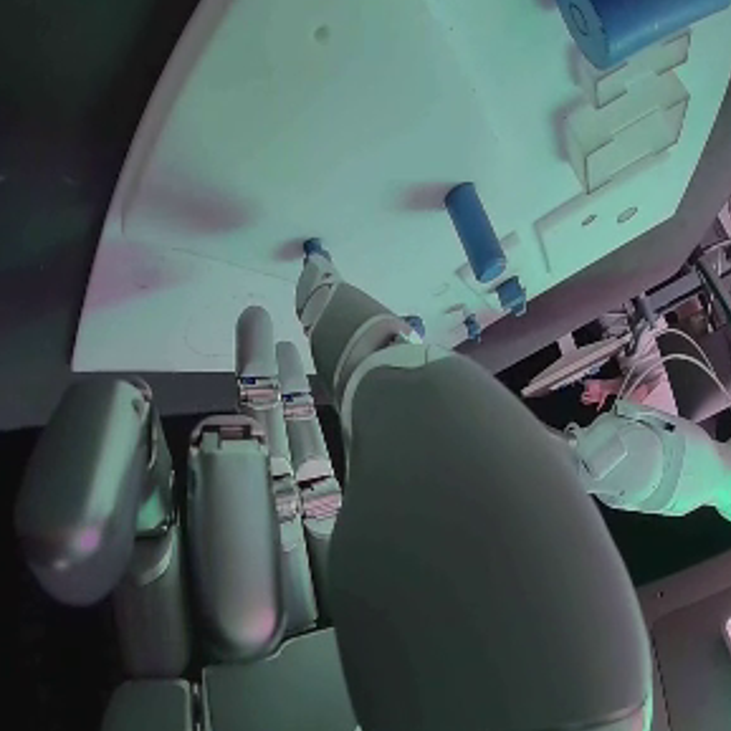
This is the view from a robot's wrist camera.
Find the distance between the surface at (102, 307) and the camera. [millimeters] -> roughly 148 millimeters
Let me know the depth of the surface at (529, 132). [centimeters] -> roughly 14.9 centimeters
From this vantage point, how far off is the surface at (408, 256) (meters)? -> roughly 0.216 meters
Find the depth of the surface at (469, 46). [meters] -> roughly 0.104 meters
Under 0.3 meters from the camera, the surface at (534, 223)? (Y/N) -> Y
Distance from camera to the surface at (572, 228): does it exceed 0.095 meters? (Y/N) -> Y
